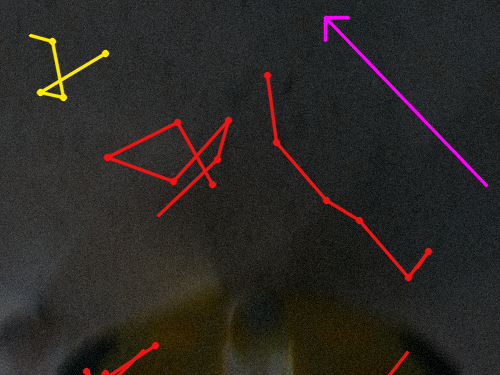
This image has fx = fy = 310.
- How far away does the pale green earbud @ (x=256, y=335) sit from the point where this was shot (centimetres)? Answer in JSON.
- {"result_cm": 8.2}
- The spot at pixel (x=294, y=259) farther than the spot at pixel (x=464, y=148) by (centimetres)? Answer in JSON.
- {"result_cm": 2.2}
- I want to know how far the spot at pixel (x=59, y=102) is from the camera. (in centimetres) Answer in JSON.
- {"result_cm": 6.7}
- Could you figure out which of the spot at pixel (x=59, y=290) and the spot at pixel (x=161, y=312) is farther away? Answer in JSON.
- {"result": "spot at pixel (x=59, y=290)"}
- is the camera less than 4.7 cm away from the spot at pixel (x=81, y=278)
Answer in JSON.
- {"result": false}
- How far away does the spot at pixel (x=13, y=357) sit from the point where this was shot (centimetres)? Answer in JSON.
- {"result_cm": 10.5}
